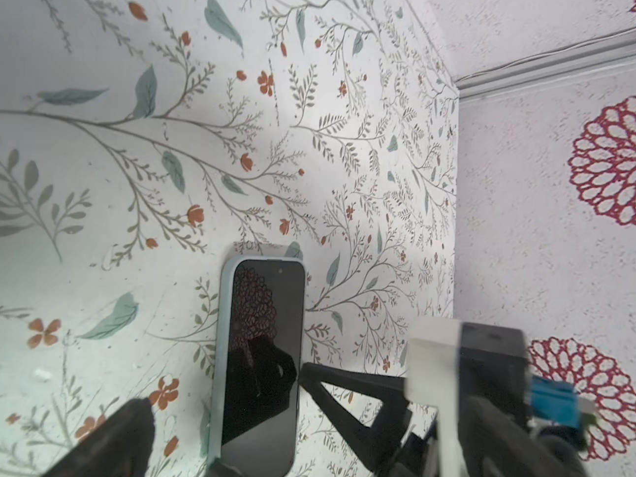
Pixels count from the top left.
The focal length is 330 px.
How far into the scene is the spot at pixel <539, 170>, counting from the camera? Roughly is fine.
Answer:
Around 62cm.
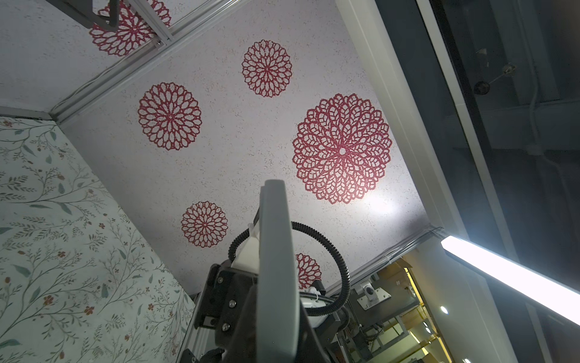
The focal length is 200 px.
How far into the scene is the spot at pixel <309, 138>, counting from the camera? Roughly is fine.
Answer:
Around 74cm.
